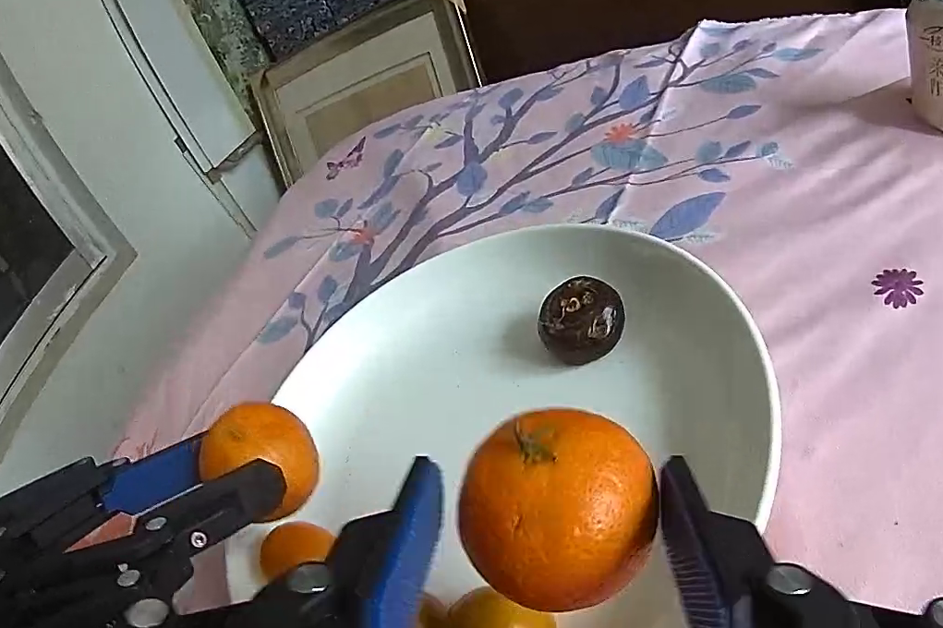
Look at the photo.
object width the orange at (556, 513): 4.1 centimeters
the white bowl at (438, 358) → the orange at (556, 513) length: 20.8 centimeters
